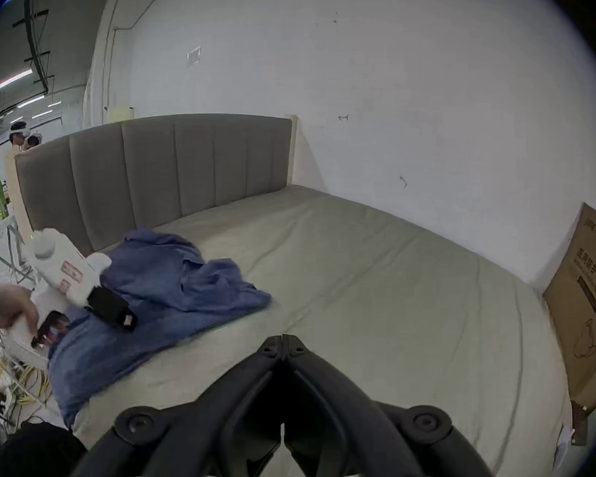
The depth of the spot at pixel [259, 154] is 86.5 centimeters.
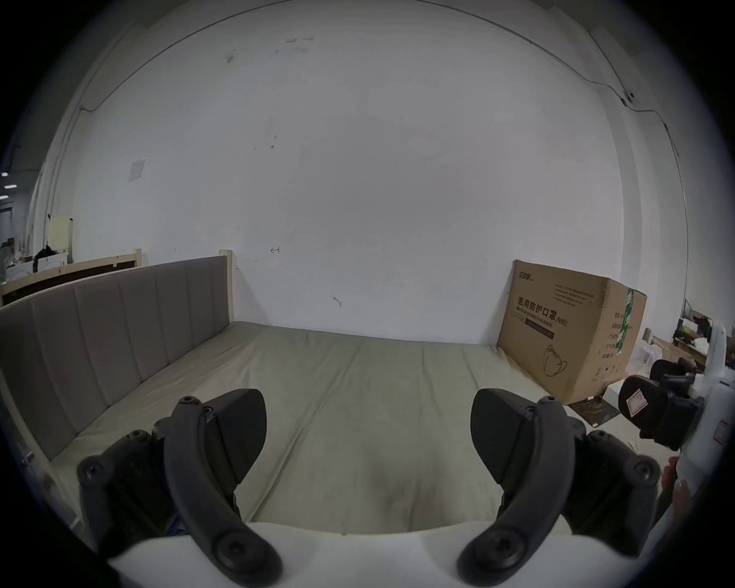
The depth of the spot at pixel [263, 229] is 97.8 centimeters.
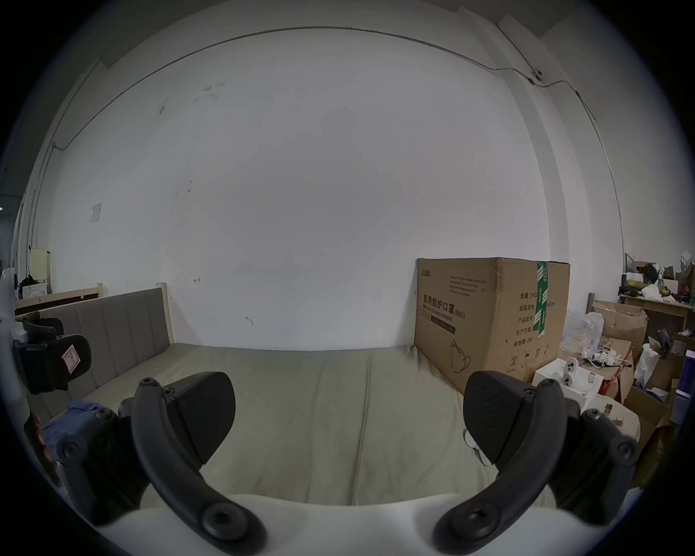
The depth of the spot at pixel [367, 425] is 49.7 centimeters.
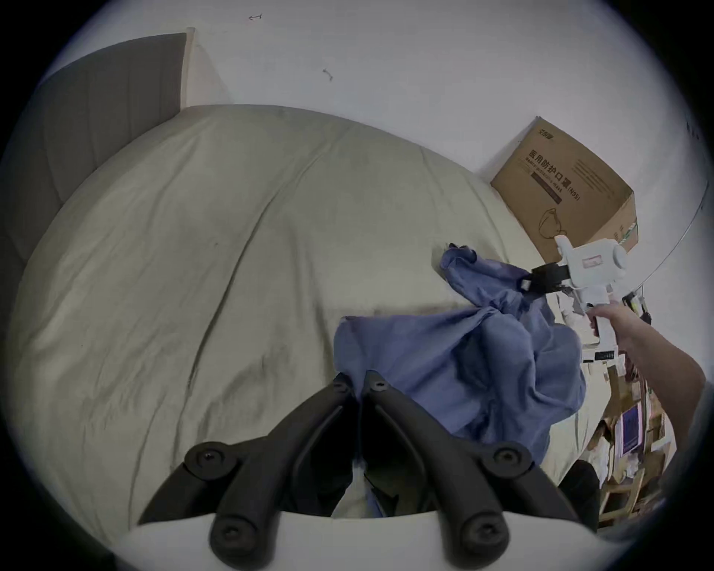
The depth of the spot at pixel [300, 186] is 30.3 centimeters.
